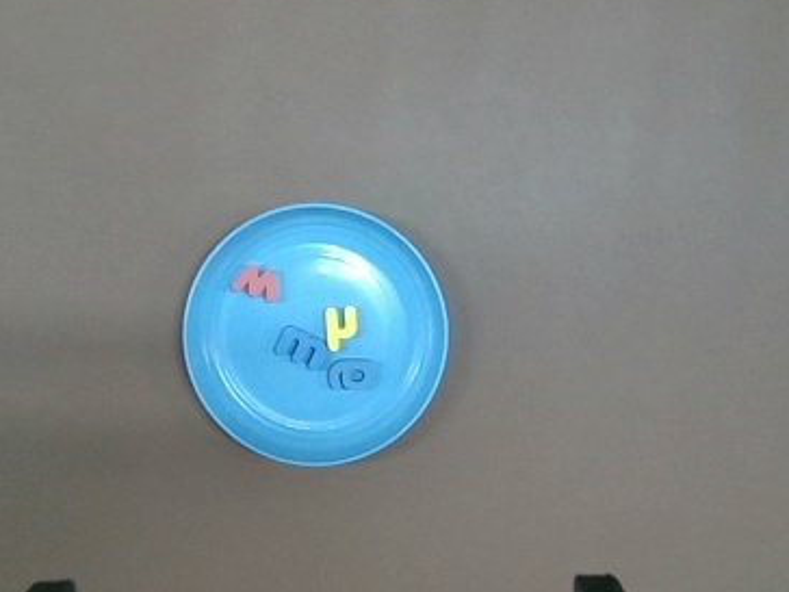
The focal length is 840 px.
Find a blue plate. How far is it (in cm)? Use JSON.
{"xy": [230, 400], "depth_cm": 63.9}
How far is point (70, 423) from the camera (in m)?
0.65
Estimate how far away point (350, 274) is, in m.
0.65
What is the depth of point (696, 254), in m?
0.66
